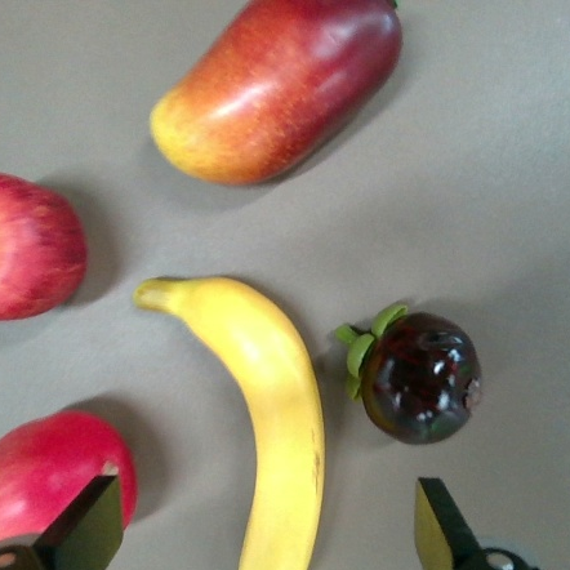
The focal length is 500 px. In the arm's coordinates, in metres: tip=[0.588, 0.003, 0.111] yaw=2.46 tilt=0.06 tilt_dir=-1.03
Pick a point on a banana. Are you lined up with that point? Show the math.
Banana: pixel (265, 426)
Where the gripper would land: (287, 433)
Offset right in the image ~ -0.010 m
Offset up in the image ~ 0.003 m
Image right, in the arm's axes = (cos(yaw), sin(yaw)) = (cos(2.46), sin(2.46)) = (-0.777, 0.630)
Image up, in the arm's axes = (-sin(yaw), cos(yaw)) = (-0.630, -0.777)
Move = offset right * image right + offset up * image up = -0.010 * (-0.777, 0.630) + 0.003 * (-0.630, -0.777) = (0.006, -0.009) m
New position = tip + move = (0.588, 0.003) + (0.006, -0.009) = (0.594, -0.006) m
Distance to move = sqrt(0.006**2 + (-0.009)**2) = 0.011 m
Lined up (within 0.02 m)? 0.011 < 0.02, so yes
